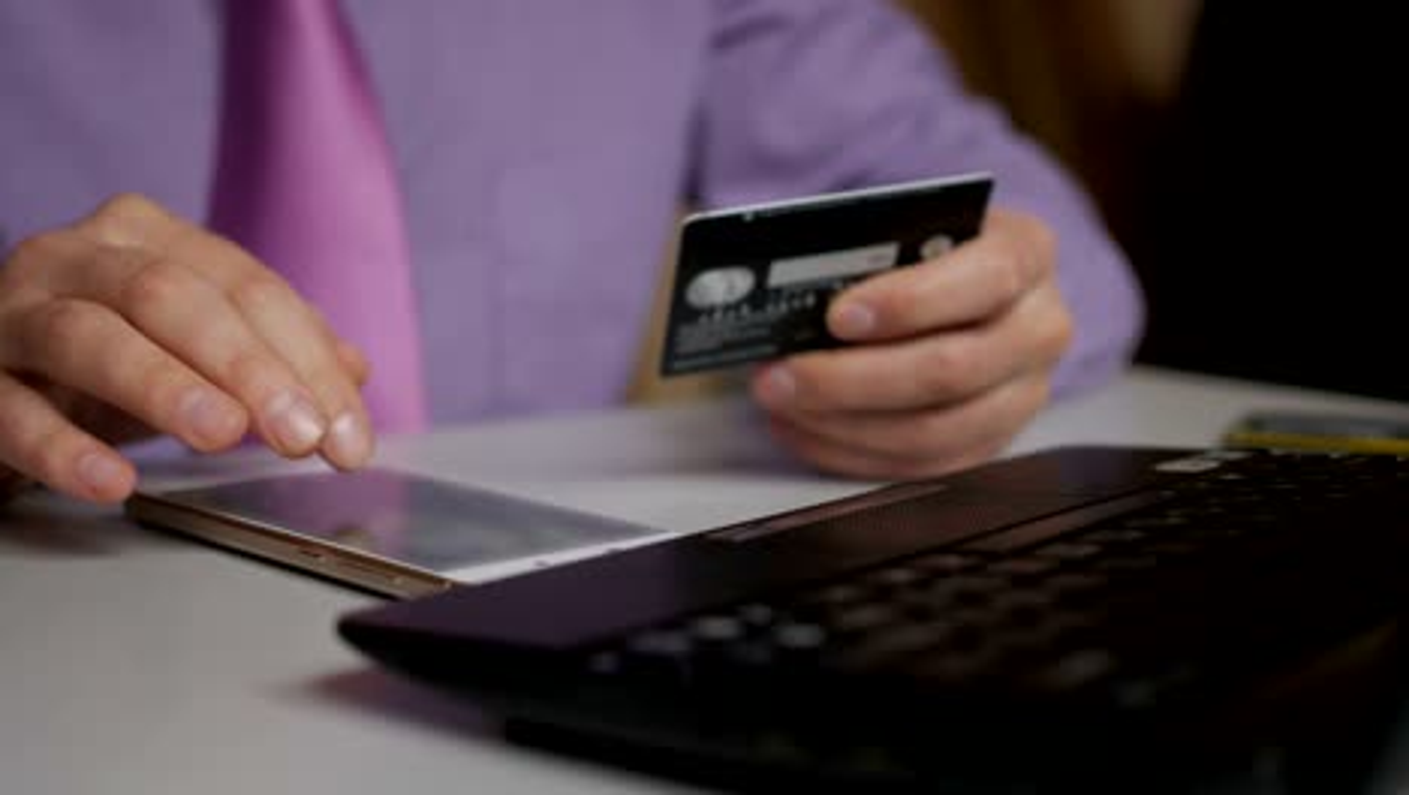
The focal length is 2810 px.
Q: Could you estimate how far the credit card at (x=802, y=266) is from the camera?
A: Along the camera's viewing axis, the credit card at (x=802, y=266) is 77.1 centimeters out.
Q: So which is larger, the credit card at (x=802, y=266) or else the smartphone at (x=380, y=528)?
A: Of the credit card at (x=802, y=266) and the smartphone at (x=380, y=528), the one you would call bigger is the smartphone.
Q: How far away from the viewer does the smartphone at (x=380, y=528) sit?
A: The picture puts the smartphone at (x=380, y=528) at a depth of 67.8 centimeters.
